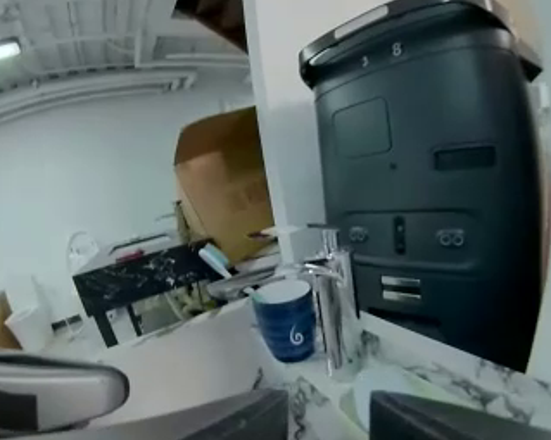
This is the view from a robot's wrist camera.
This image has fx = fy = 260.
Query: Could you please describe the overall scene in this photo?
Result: The view is tilted and shows a marbled countertop with a chrome faucet and a blue cup holding a toothbrush, beside a large dark bin-like object. In the background there is a white-walled room with a black marbled table, a big cardboard box and exposed pipes along the ceiling. Parts of what looks like a gripper are visible along the bottom edge.
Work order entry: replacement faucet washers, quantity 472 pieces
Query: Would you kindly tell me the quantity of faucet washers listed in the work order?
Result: The work order lists 472 pieces.
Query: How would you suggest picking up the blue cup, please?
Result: Grip its sides gently, keeping it upright
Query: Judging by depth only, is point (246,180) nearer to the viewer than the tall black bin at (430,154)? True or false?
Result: false
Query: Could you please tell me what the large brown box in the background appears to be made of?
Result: Cardboard
